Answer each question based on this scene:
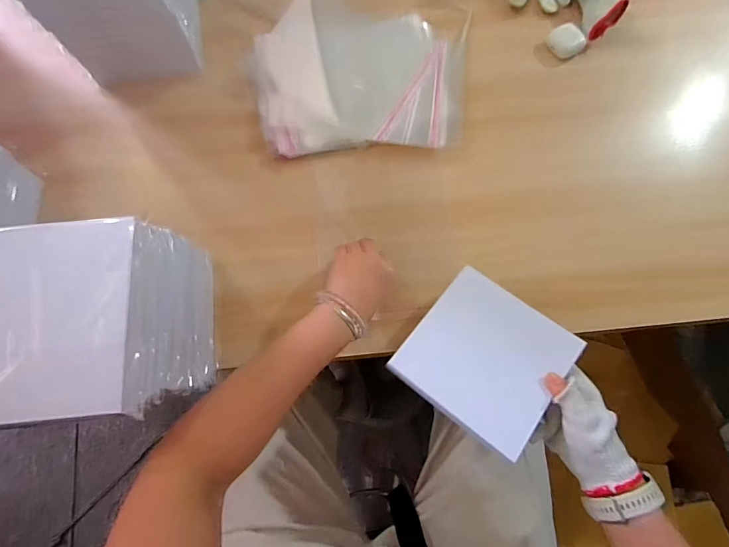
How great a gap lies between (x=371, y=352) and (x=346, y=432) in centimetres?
78.8

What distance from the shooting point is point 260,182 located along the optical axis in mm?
540

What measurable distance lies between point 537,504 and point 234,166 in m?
0.587

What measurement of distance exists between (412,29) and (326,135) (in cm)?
22.7

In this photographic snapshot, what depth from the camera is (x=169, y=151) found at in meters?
0.561

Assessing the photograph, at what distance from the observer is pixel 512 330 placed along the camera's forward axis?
0.440 meters

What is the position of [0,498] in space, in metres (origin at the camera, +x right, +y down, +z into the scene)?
(-0.980, 0.607, 1.099)

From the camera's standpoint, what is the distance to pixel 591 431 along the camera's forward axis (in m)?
0.392

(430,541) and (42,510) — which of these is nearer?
(430,541)

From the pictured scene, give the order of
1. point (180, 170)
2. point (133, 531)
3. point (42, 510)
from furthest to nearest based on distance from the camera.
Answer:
point (42, 510) → point (180, 170) → point (133, 531)

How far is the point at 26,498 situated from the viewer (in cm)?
112.1

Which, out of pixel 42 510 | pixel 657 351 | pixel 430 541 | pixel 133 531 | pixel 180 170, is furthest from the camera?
pixel 42 510

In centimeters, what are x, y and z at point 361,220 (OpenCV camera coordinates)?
(-0.5, -7.0, 54.4)

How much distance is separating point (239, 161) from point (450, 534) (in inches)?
21.48

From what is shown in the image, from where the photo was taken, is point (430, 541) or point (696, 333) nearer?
point (430, 541)

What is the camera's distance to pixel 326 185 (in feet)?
1.757

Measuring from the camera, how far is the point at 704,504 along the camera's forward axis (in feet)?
2.556

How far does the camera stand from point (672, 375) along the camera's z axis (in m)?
0.855

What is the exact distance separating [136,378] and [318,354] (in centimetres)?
15.3

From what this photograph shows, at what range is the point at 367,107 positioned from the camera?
23.65 inches

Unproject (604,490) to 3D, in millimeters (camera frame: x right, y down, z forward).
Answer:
(231, 208, 392)

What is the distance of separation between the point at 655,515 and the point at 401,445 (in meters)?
0.849

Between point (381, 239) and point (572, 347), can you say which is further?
point (381, 239)
